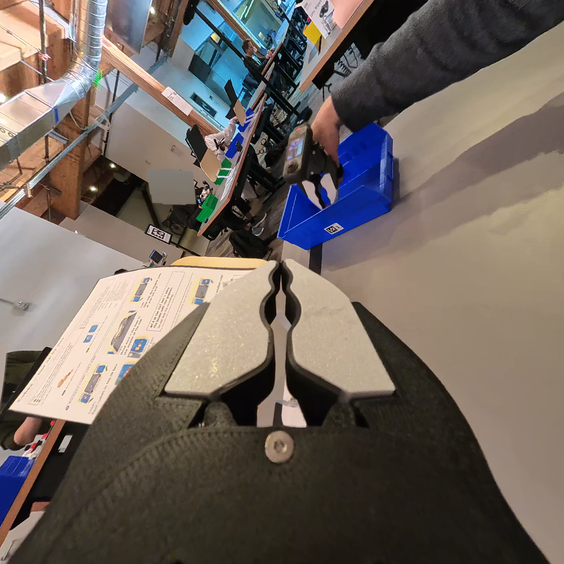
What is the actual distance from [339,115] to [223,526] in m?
0.553

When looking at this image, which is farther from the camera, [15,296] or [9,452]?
[15,296]

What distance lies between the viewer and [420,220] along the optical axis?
441mm

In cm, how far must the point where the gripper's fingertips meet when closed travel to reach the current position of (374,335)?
7.6

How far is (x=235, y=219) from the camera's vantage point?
282.2 centimetres

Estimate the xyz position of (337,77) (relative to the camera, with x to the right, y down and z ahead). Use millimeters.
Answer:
(713, -2602, 3013)

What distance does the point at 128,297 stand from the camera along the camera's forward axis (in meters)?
0.472

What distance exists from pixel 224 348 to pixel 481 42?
494 mm

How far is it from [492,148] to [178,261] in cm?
60.3

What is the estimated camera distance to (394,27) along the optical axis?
1.322 m

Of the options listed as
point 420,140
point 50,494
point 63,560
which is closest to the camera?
point 63,560

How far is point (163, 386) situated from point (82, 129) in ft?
20.401

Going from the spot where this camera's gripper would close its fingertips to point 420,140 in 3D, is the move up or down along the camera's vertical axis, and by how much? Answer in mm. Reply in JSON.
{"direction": "up", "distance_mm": 306}

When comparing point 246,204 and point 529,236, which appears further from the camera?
point 246,204

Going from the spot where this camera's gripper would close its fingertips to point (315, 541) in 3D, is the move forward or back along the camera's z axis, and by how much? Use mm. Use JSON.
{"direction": "back", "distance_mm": 105}

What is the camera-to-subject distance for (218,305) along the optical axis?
9.2 centimetres

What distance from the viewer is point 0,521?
91.1 cm

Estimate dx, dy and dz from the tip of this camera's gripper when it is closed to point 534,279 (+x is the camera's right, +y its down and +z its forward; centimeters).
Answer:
(30.1, 0.8, 14.0)

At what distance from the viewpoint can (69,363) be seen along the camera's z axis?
42.5 centimetres

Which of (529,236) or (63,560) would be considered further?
(529,236)

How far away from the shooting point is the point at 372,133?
56.0 cm

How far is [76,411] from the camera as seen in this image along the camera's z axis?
0.359 m

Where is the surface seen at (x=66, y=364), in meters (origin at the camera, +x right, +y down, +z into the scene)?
(-0.388, 0.149, 0.427)

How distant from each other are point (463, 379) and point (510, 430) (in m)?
0.060

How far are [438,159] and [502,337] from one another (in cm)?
36.5

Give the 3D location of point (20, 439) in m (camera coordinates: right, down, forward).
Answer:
(-1.516, 0.914, 1.373)

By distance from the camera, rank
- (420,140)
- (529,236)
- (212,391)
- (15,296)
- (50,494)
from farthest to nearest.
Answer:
(15,296) > (50,494) > (420,140) > (529,236) > (212,391)
